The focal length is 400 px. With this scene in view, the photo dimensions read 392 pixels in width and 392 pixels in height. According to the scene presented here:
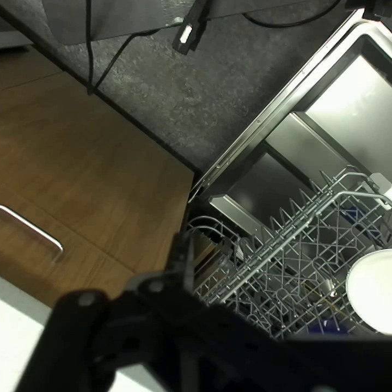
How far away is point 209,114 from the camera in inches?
49.79

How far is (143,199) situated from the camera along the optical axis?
2.901 feet

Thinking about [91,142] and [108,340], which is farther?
[91,142]

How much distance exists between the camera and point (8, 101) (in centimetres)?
82.6

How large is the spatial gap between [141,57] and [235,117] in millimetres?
338

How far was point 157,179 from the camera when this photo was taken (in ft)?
3.316

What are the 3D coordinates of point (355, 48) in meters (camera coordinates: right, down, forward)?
(0.380, -0.353, 0.932)

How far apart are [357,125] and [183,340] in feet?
3.388

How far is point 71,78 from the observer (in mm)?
1148

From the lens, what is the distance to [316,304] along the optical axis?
0.767 m

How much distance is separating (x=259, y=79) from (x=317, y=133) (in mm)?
289

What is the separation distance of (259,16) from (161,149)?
0.476 meters

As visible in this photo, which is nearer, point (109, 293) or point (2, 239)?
point (2, 239)

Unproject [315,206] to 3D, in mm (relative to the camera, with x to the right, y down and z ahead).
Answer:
(174, 15, 571)

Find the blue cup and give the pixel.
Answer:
(328,327)

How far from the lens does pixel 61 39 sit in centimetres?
47.3

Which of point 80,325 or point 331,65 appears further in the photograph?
point 331,65

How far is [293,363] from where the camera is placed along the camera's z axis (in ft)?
0.248
